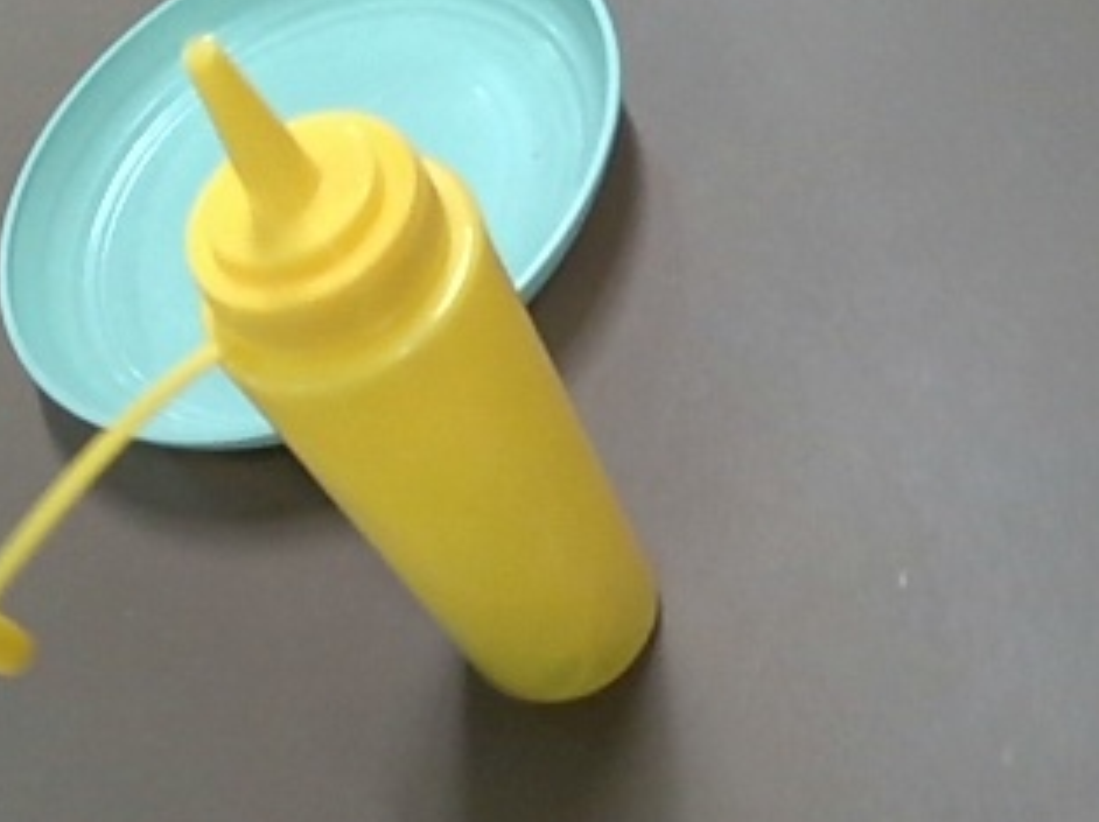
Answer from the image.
Operator: Planning a pinch grasp on the yellow squeeze bottle seen at [362, 313]: how wide is it? Roughly is fine.
Robot: 4 cm.
